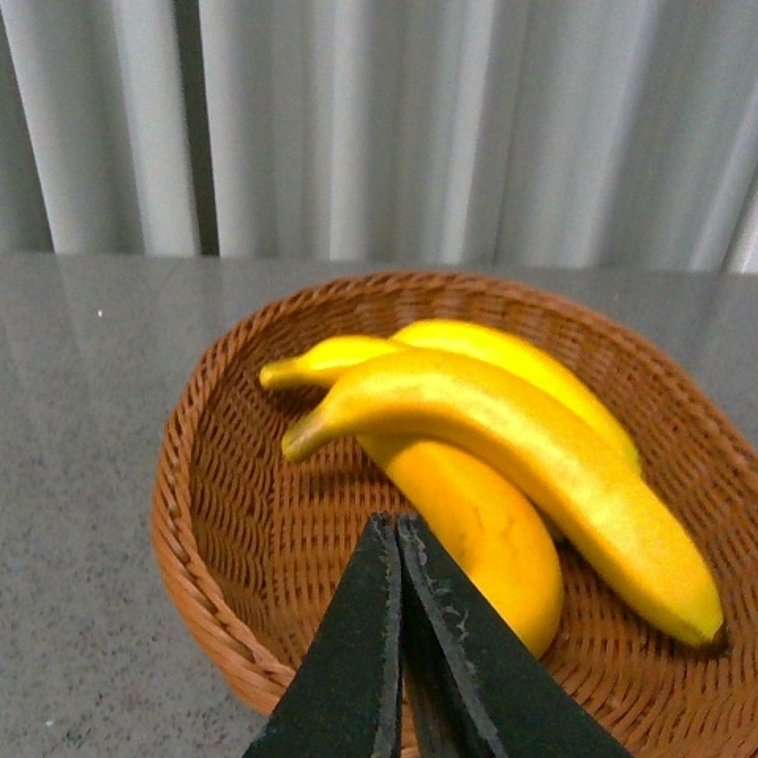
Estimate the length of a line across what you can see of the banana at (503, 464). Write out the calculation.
Physical size ~ 16.6 cm
Opposite edges: (334, 386), (704, 557)
Apparent size = sqrt((704 - 334)**2 + (557 - 386)**2) = 408 px
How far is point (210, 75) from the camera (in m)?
0.56
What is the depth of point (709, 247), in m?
0.63
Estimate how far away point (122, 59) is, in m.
0.57
